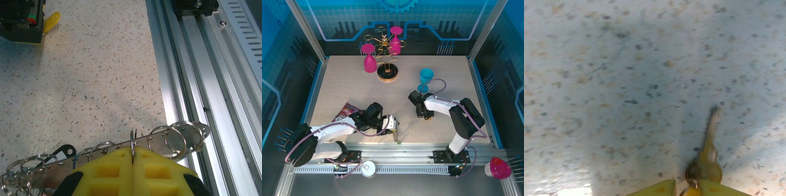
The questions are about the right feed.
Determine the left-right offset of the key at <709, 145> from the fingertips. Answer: Right: 0.4 in
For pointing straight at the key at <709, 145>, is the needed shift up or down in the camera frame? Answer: Up
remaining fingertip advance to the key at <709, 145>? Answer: 0.5 in
